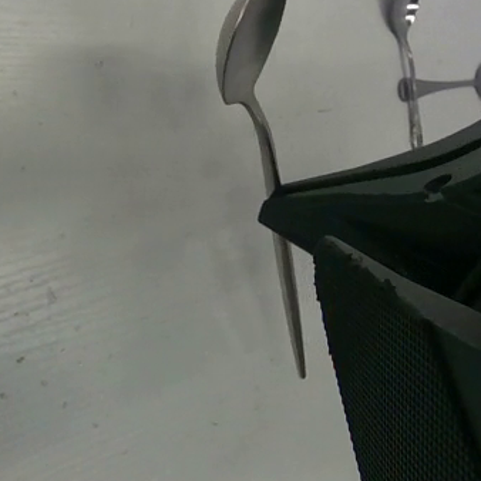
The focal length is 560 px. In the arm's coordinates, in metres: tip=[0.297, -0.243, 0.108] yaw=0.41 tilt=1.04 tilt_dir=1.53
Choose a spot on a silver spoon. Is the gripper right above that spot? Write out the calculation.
Silver spoon: at (249, 32)
Going straight down, the gripper lands at: (4, 252)
Error right in the image ≈ 0.045 m
Error up in the image ≈ 0.076 m
Image right, in the arm's axes = (cos(yaw), sin(yaw)) = (cos(0.41), sin(0.41)) = (0.917, 0.399)
Image up, in the arm's axes = (-sin(yaw), cos(yaw)) = (-0.399, 0.917)
Move = error right × image right + error up × image up = 0.045 × (0.917, 0.399) + 0.076 × (-0.399, 0.917) = (0.011, 0.088) m
Goal = tip + move = (0.297, -0.243) + (0.011, 0.088) = (0.308, -0.155) m
Length of the move = √(0.011² + 0.088²) = 0.089 m
Lined up (within 0.02 m)? 0.089 ≥ 0.02, so no
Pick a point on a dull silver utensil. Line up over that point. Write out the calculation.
Dull silver utensil: at (404, 9)
Going straight down, the gripper lands at: (4, 252)
Error right in the image ≈ 0.267 m
Error up in the image ≈ 0.155 m
Image right, in the arm's axes = (cos(yaw), sin(yaw)) = (cos(0.41), sin(0.41)) = (0.917, 0.399)
Image up, in the arm's axes = (-sin(yaw), cos(yaw)) = (-0.399, 0.917)
Move = error right × image right + error up × image up = 0.267 × (0.917, 0.399) + 0.155 × (-0.399, 0.917) = (0.183, 0.249) m
Goal = tip + move = (0.297, -0.243) + (0.183, 0.249) = (0.480, 0.006) m
Length of the move = √(0.183² + 0.249²) = 0.309 m
Lined up before the move (within 0.02 m)? 0.309 ≥ 0.02, so no
